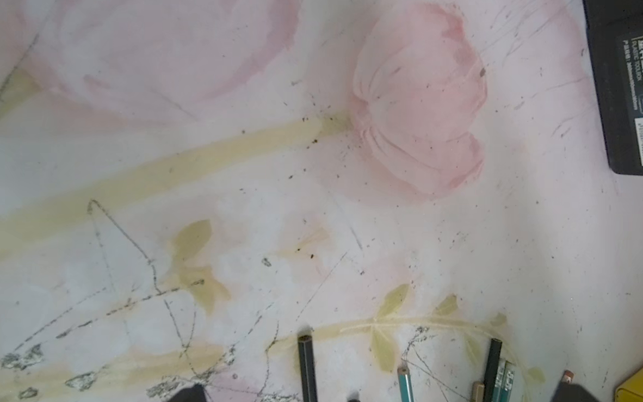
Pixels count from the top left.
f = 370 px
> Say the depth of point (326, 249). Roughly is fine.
It's about 8 inches away.
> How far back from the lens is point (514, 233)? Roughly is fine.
It's 10 inches away.
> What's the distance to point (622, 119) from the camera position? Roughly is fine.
The depth is 11 inches.
